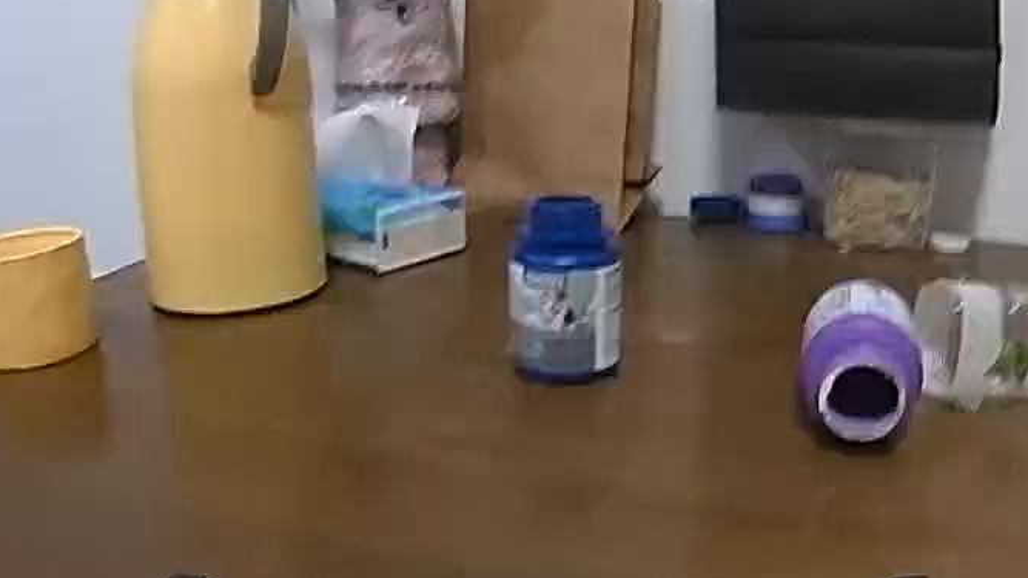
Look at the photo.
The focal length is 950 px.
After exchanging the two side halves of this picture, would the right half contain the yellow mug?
yes
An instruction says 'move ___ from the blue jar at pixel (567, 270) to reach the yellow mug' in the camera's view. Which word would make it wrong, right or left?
right
